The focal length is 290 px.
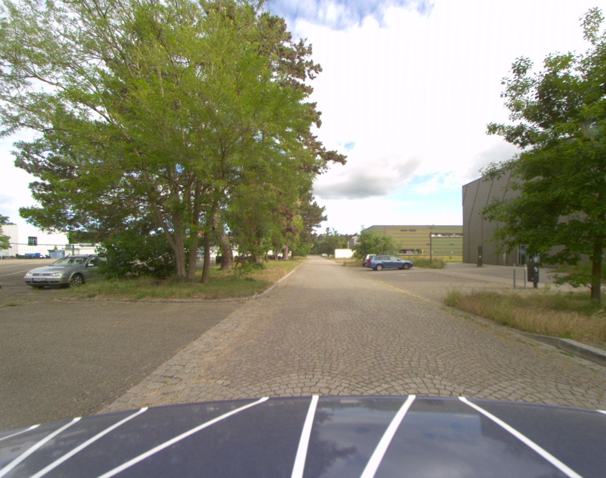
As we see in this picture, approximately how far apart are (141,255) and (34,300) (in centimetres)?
367

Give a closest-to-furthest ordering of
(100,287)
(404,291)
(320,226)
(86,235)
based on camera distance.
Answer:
(100,287)
(404,291)
(86,235)
(320,226)

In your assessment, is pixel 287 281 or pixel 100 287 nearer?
pixel 100 287

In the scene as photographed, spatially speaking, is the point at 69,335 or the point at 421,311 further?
the point at 421,311

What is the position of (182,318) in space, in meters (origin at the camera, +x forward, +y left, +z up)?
(7.57, 3.16, -2.13)

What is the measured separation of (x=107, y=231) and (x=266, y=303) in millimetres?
12849

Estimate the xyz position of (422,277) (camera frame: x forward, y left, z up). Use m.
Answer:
(19.48, -8.39, -2.72)

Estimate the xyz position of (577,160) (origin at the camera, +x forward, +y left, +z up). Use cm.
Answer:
(566, -562, 158)

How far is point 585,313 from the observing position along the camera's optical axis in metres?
6.54

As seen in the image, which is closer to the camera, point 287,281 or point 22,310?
point 22,310

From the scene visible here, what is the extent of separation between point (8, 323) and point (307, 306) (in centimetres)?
753

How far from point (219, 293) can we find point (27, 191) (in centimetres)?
1310

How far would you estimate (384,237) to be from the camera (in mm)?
74593

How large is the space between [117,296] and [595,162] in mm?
13349

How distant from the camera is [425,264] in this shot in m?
29.6

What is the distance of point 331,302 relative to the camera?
9.58 metres

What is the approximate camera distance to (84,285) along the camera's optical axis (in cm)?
1326

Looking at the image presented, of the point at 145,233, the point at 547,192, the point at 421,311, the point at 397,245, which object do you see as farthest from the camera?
the point at 397,245

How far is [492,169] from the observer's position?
23.0ft

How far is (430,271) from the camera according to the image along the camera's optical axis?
23962mm

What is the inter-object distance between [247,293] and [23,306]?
685 centimetres

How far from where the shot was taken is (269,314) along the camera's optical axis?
26.7 feet

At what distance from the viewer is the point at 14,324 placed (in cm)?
700
